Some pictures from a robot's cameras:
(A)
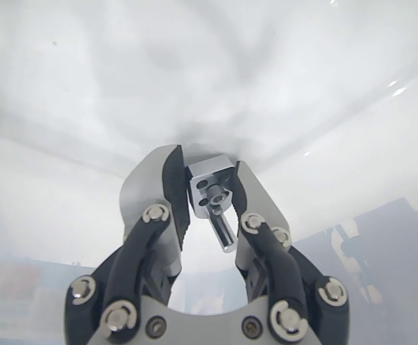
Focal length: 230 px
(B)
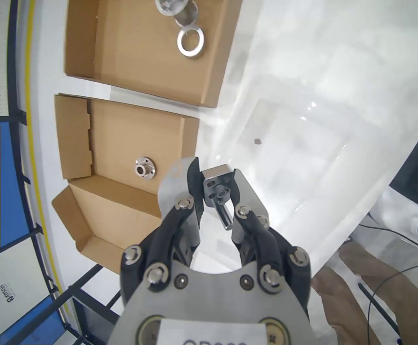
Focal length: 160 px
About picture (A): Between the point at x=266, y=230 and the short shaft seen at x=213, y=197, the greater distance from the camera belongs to the short shaft seen at x=213, y=197.
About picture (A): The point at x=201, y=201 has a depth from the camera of 14.4 cm.
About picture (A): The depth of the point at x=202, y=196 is 14.1 cm.
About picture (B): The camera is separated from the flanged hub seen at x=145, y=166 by 35.4 cm.
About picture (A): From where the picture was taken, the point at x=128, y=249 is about 8.0 cm away.
